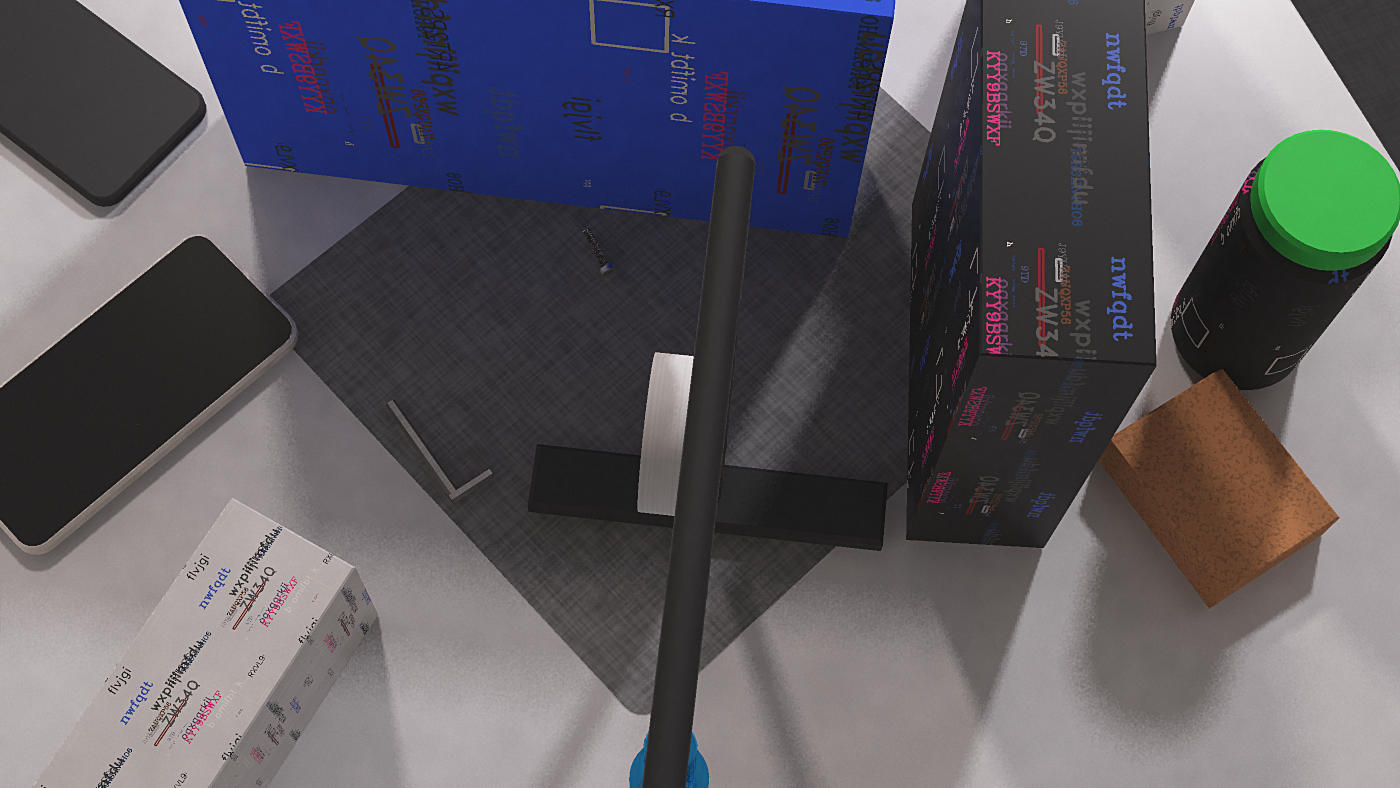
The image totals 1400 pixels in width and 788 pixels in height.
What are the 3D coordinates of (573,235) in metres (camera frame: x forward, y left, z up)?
(0.953, 0.061, 0.076)

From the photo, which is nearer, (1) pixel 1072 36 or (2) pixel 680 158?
(1) pixel 1072 36

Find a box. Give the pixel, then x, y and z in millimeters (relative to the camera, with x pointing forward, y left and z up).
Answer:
[1216, 487], at (886, -230, -42)

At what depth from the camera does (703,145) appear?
2.911 ft

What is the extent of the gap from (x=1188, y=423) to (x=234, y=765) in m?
0.440

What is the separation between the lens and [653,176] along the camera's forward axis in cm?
92.0

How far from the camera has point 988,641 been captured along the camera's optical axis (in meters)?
0.884

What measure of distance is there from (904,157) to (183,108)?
1.153 feet

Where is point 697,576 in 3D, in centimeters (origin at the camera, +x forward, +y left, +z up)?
(55.1, 0.1, -5.1)

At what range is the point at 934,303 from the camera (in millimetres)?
844

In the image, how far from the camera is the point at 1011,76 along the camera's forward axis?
740mm

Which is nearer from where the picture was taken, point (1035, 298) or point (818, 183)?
point (1035, 298)

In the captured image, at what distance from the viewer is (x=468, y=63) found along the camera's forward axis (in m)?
0.846

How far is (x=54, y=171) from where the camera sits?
95.3 centimetres

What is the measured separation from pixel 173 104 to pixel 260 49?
12.8 centimetres

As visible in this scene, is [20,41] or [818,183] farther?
[20,41]

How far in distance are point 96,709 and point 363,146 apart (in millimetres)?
290

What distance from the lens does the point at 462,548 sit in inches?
35.23
